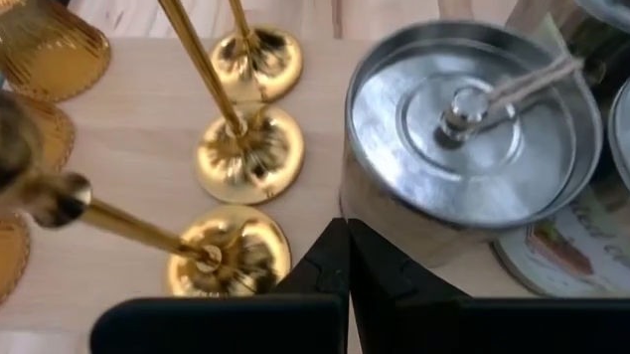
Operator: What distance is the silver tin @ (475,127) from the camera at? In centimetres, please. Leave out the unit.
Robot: 9.4
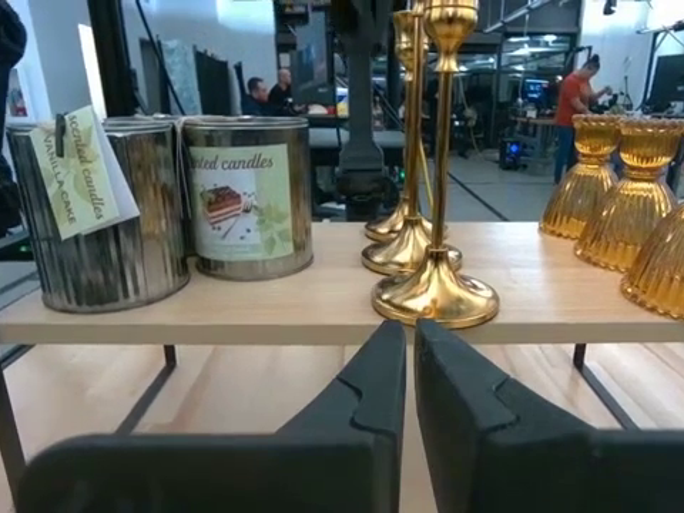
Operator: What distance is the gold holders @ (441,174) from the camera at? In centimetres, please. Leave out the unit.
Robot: 22.7
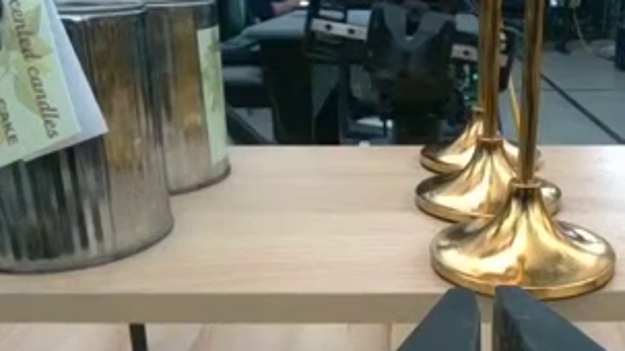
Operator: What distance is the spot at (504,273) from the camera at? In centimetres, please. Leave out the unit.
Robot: 21.6
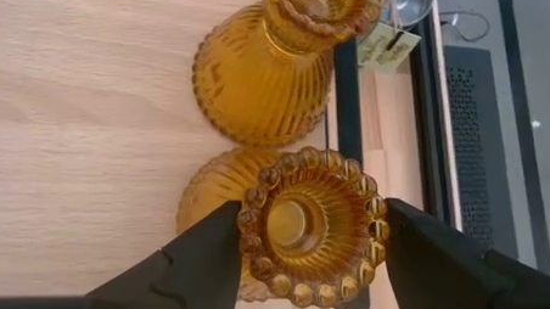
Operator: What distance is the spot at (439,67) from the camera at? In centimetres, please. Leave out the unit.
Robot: 38.4
